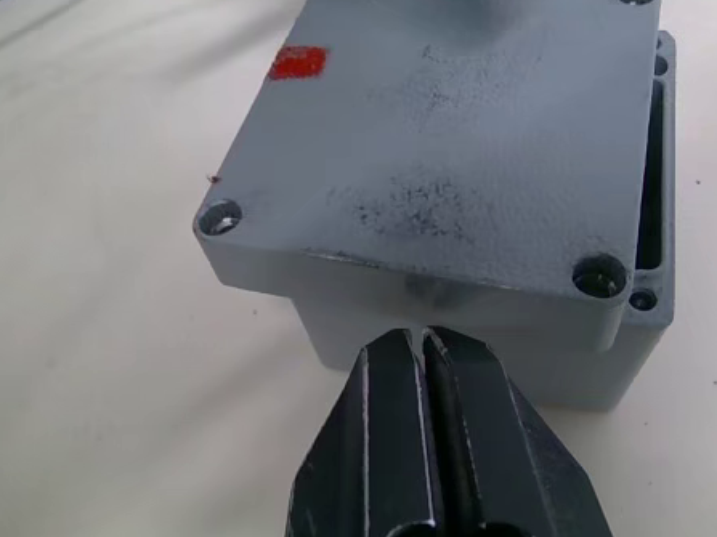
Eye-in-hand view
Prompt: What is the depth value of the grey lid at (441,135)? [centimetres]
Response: 11.0

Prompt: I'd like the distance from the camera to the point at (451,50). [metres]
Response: 0.123

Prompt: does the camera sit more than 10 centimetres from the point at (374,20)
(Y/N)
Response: Y

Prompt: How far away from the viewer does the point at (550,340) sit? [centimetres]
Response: 9.8

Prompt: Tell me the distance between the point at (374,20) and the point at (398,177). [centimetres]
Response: 4.4

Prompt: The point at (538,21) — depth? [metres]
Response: 0.124

